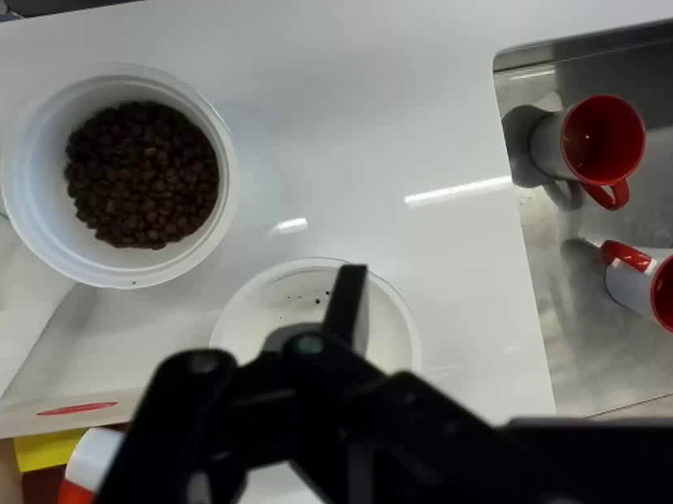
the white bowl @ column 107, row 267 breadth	16.9 cm
